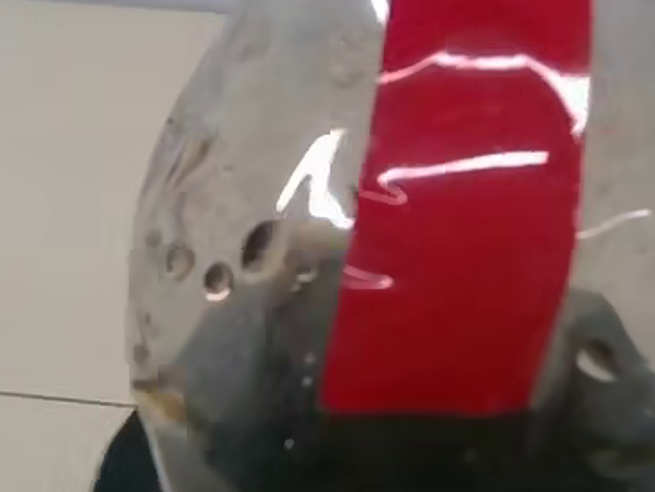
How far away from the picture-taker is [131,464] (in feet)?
0.226

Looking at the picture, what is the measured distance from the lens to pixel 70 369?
0.669ft

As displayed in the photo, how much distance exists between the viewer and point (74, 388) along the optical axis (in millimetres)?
198

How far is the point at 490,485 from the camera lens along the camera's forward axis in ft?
0.233

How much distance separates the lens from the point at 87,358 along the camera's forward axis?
20.7cm

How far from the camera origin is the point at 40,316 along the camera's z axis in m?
0.222
